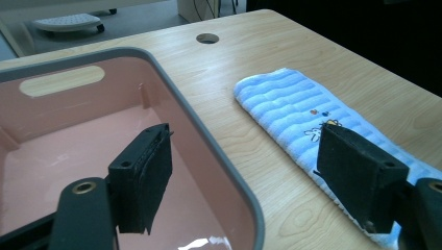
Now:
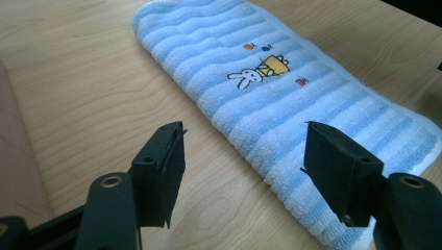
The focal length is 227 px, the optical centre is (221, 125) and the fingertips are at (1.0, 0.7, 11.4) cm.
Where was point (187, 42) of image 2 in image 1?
[274, 107]
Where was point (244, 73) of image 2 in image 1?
[314, 131]
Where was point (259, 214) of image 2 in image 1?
[331, 221]
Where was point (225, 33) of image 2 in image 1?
[296, 101]
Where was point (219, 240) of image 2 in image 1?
[309, 234]
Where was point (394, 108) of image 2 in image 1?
[417, 163]
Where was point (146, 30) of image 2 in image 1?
[246, 96]
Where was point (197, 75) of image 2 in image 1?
[286, 131]
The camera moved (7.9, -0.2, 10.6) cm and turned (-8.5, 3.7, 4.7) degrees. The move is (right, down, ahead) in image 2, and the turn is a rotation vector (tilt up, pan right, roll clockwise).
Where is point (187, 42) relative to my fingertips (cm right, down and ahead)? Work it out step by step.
Match in image 1: (274, 107)
Lens distortion: small
Corrected for the turn = (274, 107) rotated by (8.5, -3.7, -4.7) degrees = (257, 69)
Disparity in x = 257 - 187 = 70 px
Pixels from centre = 257 - 221 = 36 px
Depth = (focal length * move right - pixels from centre * move ahead) / disparity = (227 * 7.9 - 36 * 10.6) / 70 = (1793.3 - 381.6) / 70 = 1411.7 / 70 = 20.2 cm
Right of the camera = (x - centre x) * depth / focal length = (187 - 221) * 20.2 / 227 = -3.0 cm
Down from the camera = (y - centre y) * depth / focal length = (42 - 125) * 20.2 / 227 = -7.4 cm
From the fingertips = (right, down, depth) - fingertips = (-3.0, -7.4, 20.2) - (1.0, 0.7, 11.4) = (-4.0, -8.1, 8.8) cm
Would closing now pinch that exact spot? no
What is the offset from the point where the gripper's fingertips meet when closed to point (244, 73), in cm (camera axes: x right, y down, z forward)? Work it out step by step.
Match in image 1: (314, 131)
Lens distortion: small
Corrected for the turn = (314, 131) rotated by (8.5, -3.7, -4.7) degrees = (297, 90)
Disparity in x = 297 - 244 = 53 px
Pixels from centre = 297 - 221 = 76 px
Depth = (focal length * move right - pixels from centre * move ahead) / disparity = (227 * 7.9 - 76 * 10.6) / 53 = (1793.3 - 805.6) / 53 = 987.7 / 53 = 18.6 cm
Right of the camera = (x - centre x) * depth / focal length = (244 - 221) * 18.6 / 227 = 1.9 cm
Down from the camera = (y - centre y) * depth / focal length = (73 - 125) * 18.6 / 227 = -4.3 cm
From the fingertips = (right, down, depth) - fingertips = (1.9, -4.3, 18.6) - (1.0, 0.7, 11.4) = (0.9, -5.0, 7.2) cm
Would closing now pinch that exact spot? no
